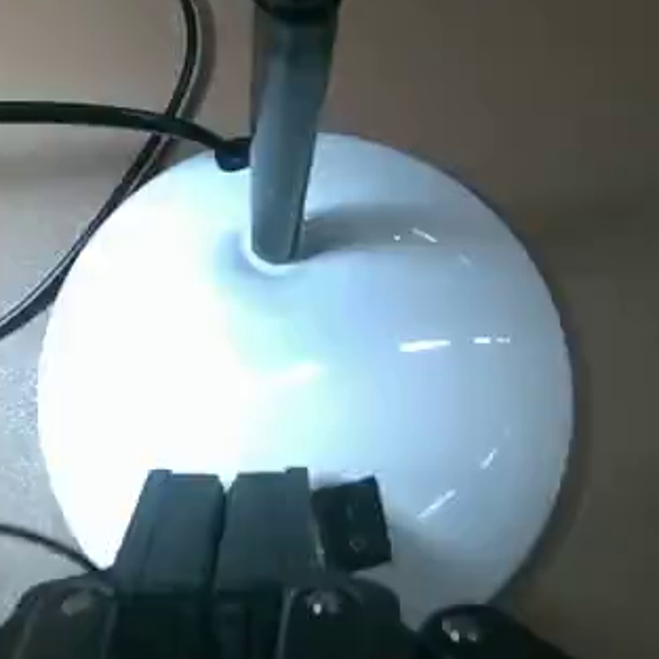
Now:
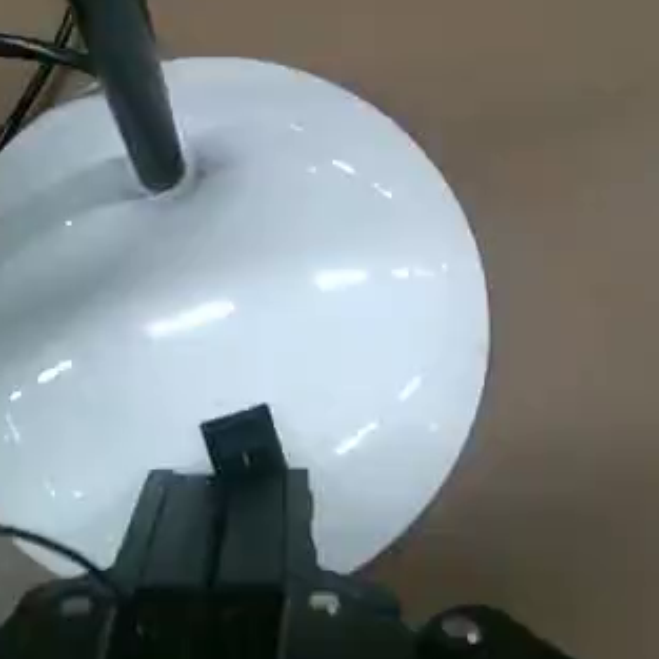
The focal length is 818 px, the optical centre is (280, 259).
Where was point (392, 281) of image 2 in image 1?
[482, 359]
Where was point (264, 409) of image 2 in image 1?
[372, 481]
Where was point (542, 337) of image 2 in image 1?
[617, 420]
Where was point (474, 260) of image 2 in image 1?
[558, 343]
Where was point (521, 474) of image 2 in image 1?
[594, 550]
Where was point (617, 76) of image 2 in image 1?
out of view
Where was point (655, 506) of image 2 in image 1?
out of view
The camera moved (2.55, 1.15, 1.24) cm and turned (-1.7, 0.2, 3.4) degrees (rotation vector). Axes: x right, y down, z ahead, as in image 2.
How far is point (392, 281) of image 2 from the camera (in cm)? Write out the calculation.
In image 1: (482, 359)
Lens distortion: small
With the camera's turn undone = (482, 359) rotated by (1.7, -0.2, -3.4) degrees = (483, 322)
Shift in x = 483 - 392 = 91 px
Pixels from centre = 483 - 280 = 203 px
Depth = (focal length × move right - pixels from centre × move ahead) / shift = (818 × 2.55 - 203 × 1.24) / 91 = (2085.9 - 251.72) / 91 = 1834.18 / 91 = 20.2 cm
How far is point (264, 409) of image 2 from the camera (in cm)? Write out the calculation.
In image 1: (372, 481)
Lens distortion: small
With the camera's turn undone = (372, 481) rotated by (1.7, -0.2, -3.4) degrees = (381, 449)
Shift in x = 381 - 264 = 117 px
Pixels from centre = 381 - 280 = 101 px
Depth = (focal length × move right - pixels from centre × move ahead) / shift = (818 × 2.55 - 101 × 1.24) / 117 = (2085.9 - 125.24) / 117 = 1960.66 / 117 = 16.8 cm
